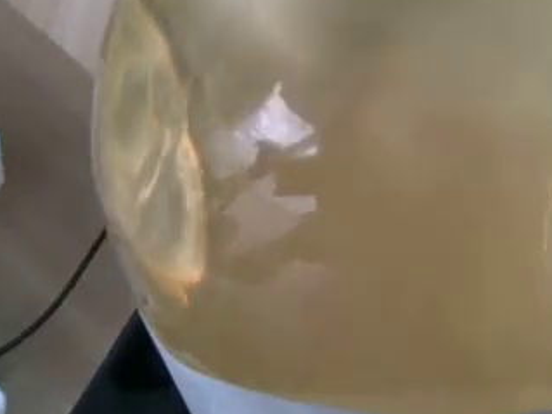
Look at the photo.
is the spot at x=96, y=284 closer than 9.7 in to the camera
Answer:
No
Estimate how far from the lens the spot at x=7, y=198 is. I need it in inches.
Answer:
18.7
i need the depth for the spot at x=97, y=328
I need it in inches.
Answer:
17.2
